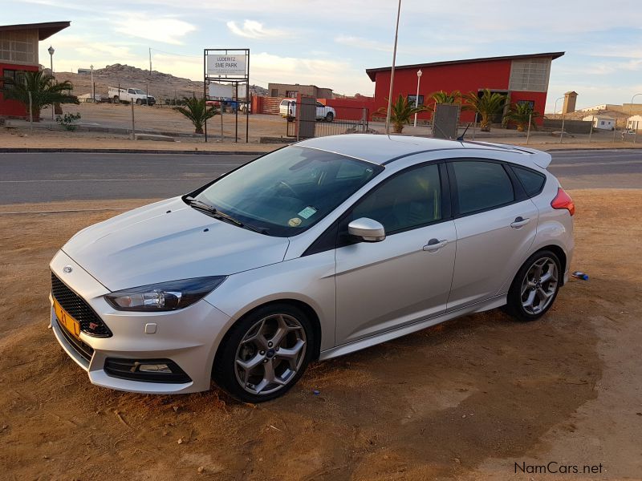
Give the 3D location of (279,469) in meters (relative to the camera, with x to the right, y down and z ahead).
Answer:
(-0.21, 1.17, 2.94)

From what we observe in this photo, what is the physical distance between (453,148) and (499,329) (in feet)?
5.24

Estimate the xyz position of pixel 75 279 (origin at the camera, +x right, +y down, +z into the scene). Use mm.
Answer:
(-1454, 231, 3418)

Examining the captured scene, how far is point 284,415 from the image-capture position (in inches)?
135

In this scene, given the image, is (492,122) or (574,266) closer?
(574,266)

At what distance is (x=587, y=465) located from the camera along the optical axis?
3109 millimetres

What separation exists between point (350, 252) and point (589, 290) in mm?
3469

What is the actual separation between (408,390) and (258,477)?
1294 mm

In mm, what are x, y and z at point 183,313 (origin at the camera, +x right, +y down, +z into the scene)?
(-754, 402, 3156)

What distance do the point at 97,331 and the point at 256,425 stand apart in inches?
41.2

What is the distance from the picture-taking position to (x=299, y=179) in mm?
4383

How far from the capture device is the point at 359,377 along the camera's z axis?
3.93 meters

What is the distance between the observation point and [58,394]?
3502 millimetres

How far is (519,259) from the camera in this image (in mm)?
4832

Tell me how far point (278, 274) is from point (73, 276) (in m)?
1.23

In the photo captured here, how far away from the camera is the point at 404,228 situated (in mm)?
4094

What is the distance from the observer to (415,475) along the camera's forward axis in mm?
2941

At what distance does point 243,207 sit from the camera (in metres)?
4.21

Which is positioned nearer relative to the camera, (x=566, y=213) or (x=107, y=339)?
(x=107, y=339)

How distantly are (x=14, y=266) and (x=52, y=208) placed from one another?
3.77 m

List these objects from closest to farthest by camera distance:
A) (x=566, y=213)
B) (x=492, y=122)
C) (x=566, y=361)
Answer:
(x=566, y=361), (x=566, y=213), (x=492, y=122)

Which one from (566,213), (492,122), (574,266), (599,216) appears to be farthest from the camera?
(492,122)

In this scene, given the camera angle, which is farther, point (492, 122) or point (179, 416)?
point (492, 122)
